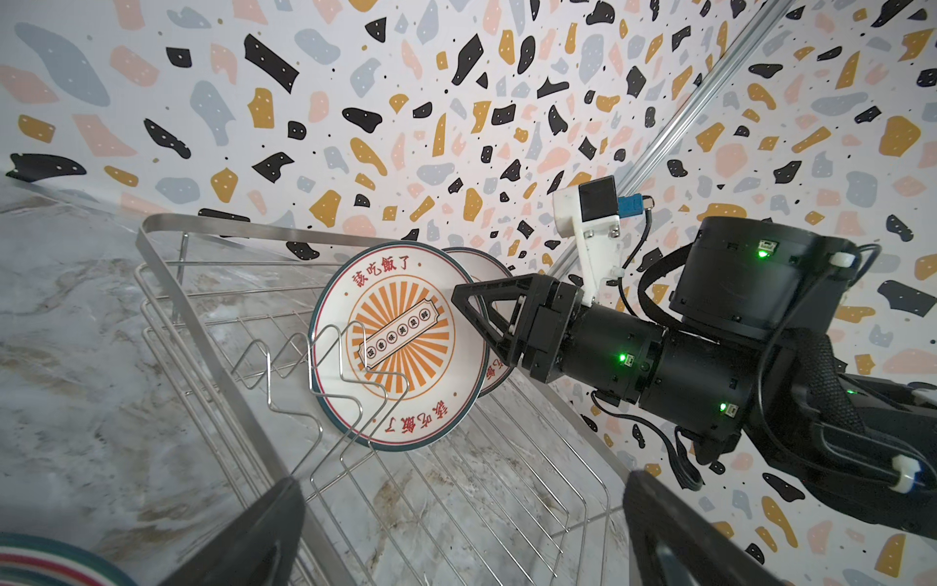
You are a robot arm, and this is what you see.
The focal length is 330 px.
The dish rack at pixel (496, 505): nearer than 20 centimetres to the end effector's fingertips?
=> no
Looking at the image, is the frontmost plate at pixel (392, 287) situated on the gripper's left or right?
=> left
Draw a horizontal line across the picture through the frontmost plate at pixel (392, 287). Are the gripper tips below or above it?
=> below
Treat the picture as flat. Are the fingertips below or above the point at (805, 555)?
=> above
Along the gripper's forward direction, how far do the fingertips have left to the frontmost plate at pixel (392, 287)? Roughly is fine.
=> approx. 0.24 metres
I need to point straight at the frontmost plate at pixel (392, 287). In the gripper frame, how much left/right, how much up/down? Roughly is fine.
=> 0.07 metres to the left and 0.04 metres down
